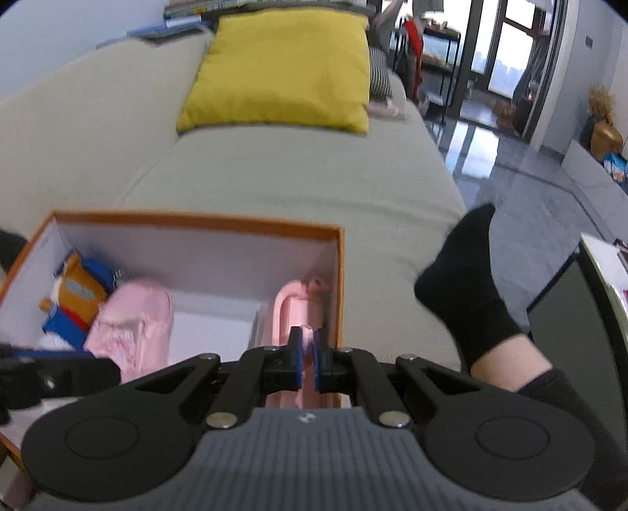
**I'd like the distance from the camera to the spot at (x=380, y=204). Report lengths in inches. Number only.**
16.8

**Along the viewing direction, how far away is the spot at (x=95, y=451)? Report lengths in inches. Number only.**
1.4

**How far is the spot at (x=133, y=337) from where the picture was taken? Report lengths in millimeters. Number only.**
227

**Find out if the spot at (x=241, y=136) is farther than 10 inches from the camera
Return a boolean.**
True

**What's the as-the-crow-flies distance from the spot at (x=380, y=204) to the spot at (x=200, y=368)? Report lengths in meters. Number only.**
0.392

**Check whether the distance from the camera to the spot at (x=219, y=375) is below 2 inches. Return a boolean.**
False

